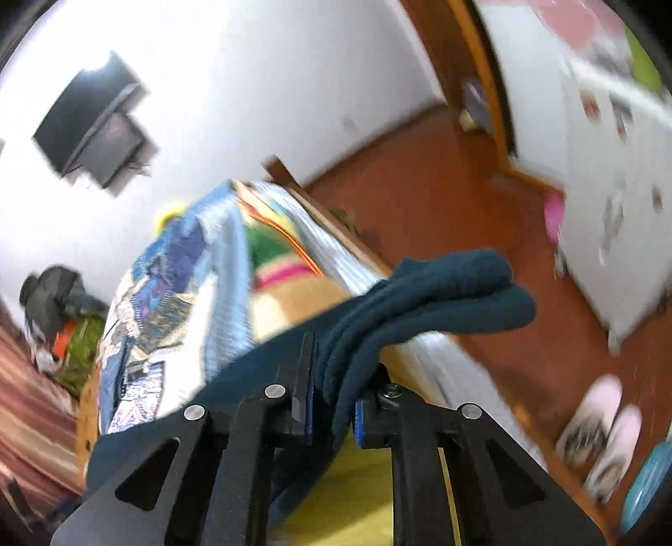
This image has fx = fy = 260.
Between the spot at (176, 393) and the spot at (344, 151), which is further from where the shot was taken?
The spot at (344, 151).
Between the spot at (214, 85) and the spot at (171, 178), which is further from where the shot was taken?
The spot at (171, 178).
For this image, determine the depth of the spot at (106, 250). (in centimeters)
129 centimetres.
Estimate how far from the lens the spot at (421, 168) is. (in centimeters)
131 centimetres.
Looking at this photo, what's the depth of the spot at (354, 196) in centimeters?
143 centimetres.
